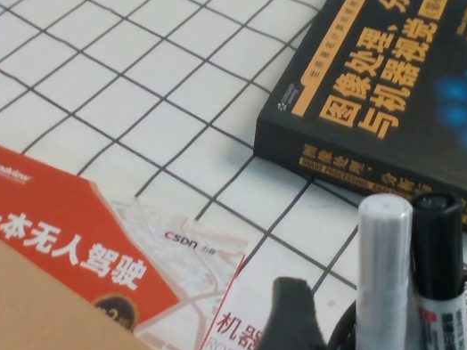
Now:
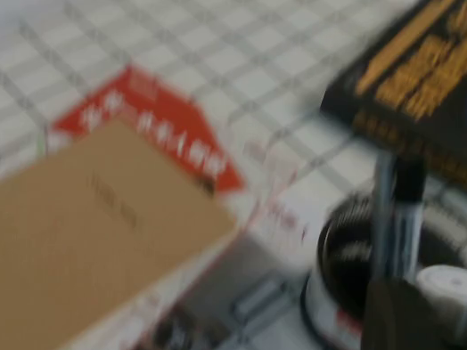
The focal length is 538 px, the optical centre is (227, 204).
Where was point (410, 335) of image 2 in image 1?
on the gripper
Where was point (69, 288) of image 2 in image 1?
out of view
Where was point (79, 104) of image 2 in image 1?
out of view
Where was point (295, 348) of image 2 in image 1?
out of view
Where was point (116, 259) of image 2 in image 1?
out of view
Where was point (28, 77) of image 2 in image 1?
out of view
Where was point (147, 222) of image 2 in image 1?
out of view
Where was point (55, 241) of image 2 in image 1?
out of view
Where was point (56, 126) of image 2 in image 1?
out of view
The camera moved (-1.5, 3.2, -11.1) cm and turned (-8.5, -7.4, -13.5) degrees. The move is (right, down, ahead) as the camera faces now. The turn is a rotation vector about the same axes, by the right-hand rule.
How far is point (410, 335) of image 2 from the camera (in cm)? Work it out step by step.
In image 1: it moves with the camera, so can't triangulate
Depth by eye ≈ 8.7 cm
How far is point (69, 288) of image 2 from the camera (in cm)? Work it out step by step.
In image 1: out of view, so can't triangulate
Depth by eye ≈ 31.9 cm
